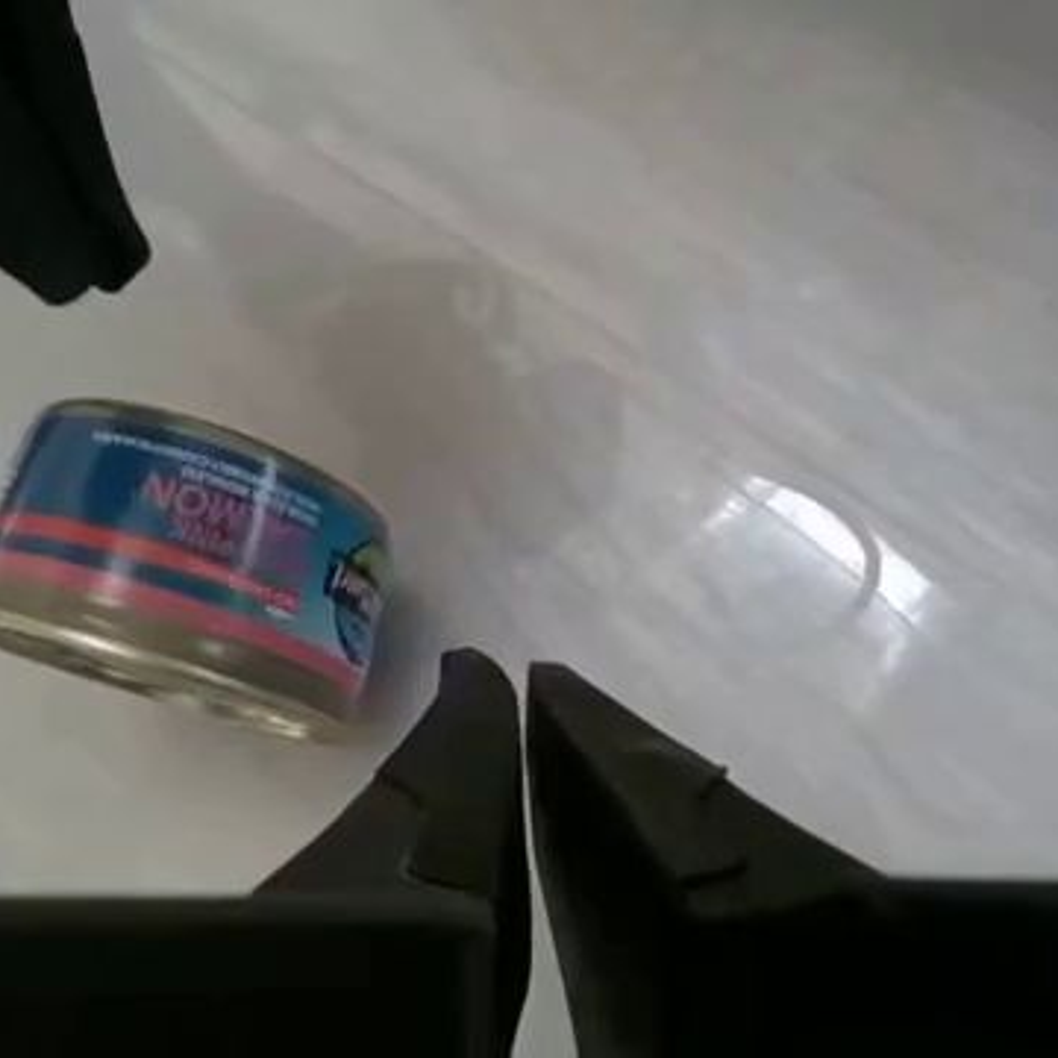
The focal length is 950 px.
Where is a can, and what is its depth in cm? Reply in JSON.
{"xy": [177, 559], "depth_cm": 15.6}
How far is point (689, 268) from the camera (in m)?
0.230
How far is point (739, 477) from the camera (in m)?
0.211
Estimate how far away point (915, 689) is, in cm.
18.7
